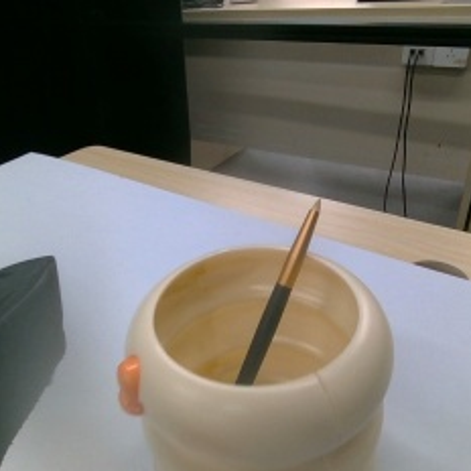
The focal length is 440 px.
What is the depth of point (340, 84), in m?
1.413
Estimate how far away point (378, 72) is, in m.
1.328
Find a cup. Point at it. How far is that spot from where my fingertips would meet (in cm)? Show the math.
Where the fingertips would meet: pixel (267, 268), depth ≈ 11.2 cm
Cup: pixel (283, 431), depth ≈ 13.4 cm
Forward = object depth − fingertip depth = 13.4 − 11.2 = 2.2 cm
Right of the fingertips ≈ 0.6 cm
Down from the fingertips ≈ 5.1 cm
Distance = √(forward² + right² + down²) = √(2.2² + 0.6² + 5.1²) = 5.6 cm
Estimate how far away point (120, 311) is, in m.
0.321
